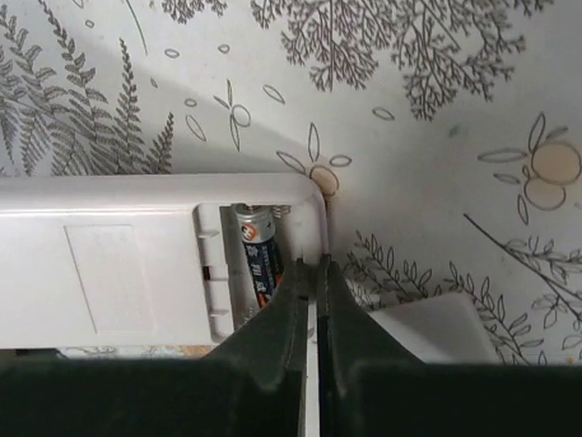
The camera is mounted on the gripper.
The distance between the lens and the point at (140, 272) is 6 inches.
From the viewpoint of this photo, the point at (98, 66) is 7 inches away.
The point at (50, 73) lies at roughly 8 inches from the camera.
